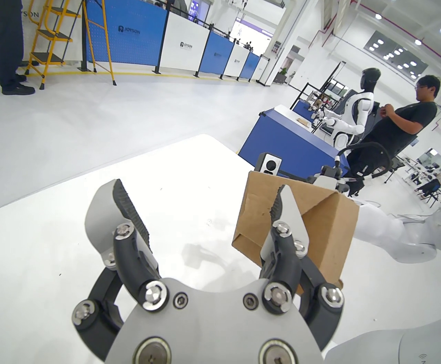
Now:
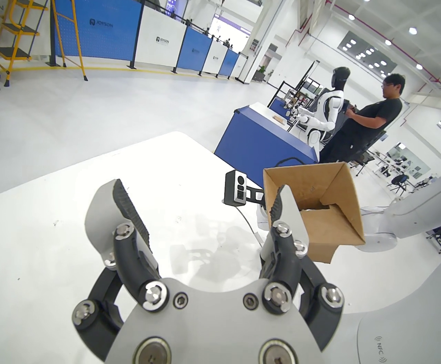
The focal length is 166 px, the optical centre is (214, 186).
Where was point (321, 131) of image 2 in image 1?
[349, 135]
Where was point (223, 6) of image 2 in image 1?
[244, 10]
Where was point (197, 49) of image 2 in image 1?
[219, 53]
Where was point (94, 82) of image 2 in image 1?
[122, 86]
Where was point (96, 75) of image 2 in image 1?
[124, 80]
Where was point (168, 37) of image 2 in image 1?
[192, 41]
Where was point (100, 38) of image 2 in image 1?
[128, 44]
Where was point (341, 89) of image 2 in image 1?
[371, 90]
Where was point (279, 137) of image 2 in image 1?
[306, 140]
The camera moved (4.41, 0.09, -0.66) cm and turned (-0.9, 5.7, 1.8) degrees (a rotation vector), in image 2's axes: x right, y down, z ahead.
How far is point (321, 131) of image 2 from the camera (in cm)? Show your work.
In image 1: (349, 135)
Lens distortion: too large to triangulate
Depth ≈ 208.3 cm
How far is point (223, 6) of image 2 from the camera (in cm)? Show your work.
In image 1: (244, 10)
Lens distortion: too large to triangulate
Depth ≈ 522.9 cm
